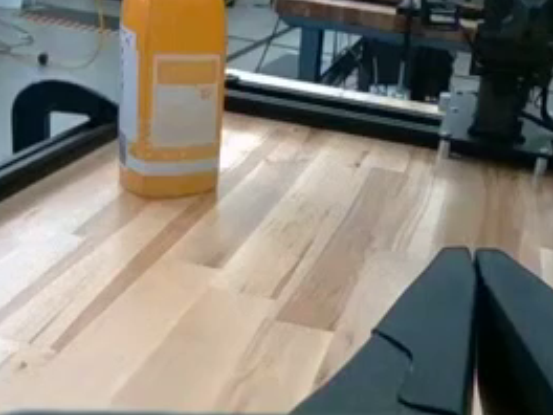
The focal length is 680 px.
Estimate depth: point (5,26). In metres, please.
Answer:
4.791 m
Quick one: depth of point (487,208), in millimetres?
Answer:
606 mm
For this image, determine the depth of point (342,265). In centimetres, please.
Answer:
49.7 cm
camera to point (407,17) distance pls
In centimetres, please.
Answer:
171.2 cm
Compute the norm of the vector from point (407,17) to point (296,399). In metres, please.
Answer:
1.506 m
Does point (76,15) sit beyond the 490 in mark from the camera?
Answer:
No
